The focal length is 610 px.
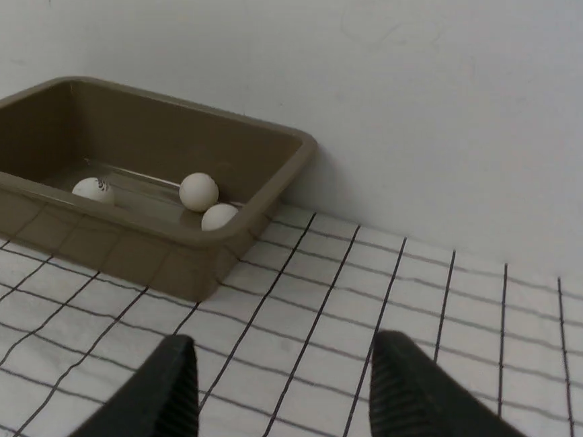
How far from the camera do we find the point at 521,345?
500mm

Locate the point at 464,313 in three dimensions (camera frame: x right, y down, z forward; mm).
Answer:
(147, 81, 528)

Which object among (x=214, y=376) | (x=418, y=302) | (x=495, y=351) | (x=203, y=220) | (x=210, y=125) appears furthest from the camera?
(x=210, y=125)

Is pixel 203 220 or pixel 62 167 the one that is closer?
pixel 203 220

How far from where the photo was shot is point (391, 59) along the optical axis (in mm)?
545

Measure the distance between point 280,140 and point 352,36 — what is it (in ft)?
0.396

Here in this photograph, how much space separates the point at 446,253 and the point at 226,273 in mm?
225

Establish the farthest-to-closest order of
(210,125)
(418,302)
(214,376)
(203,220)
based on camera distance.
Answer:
(210,125), (203,220), (418,302), (214,376)

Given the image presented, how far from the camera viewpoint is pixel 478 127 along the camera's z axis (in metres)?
0.546

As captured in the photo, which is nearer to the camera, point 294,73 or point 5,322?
point 5,322

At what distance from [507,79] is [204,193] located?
29.9cm

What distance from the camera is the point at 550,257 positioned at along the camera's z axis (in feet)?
1.915

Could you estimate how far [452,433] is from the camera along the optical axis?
8.1cm

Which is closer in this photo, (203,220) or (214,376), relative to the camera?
(214,376)

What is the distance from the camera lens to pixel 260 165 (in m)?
0.626

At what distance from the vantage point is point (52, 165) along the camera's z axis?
0.658 metres

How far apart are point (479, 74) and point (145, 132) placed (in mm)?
347

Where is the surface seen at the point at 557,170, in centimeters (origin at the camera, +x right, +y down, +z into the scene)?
(22.9, -4.2, 54.1)

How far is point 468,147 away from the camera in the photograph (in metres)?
0.559

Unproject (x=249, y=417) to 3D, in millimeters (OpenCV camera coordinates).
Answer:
(-28, 133, 405)

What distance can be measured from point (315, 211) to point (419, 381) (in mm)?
555

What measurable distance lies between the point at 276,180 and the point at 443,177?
6.64 inches

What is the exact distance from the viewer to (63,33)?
66.9 cm
